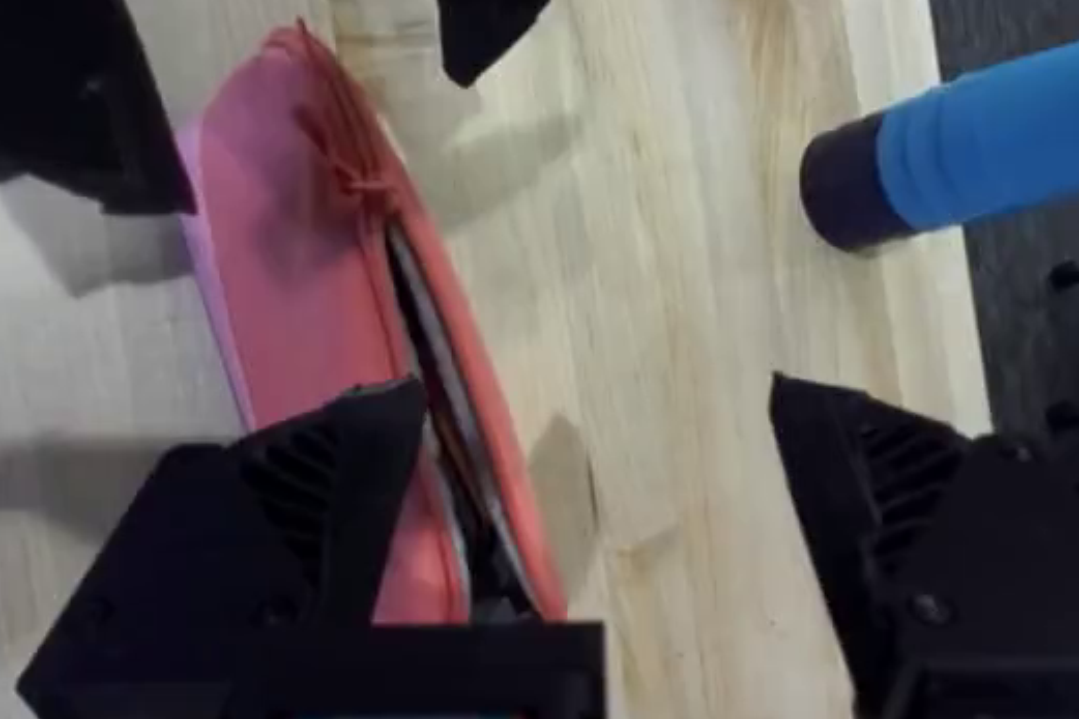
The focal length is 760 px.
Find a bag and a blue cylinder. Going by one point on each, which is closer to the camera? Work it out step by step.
Bag: at (286, 293), depth ~ 24.5 cm
Blue cylinder: at (1028, 117), depth ~ 33.5 cm
Depths: 24.5 < 33.5
Closer: bag
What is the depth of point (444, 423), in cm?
24.2
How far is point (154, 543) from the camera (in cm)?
12.0
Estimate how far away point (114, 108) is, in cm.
17.9
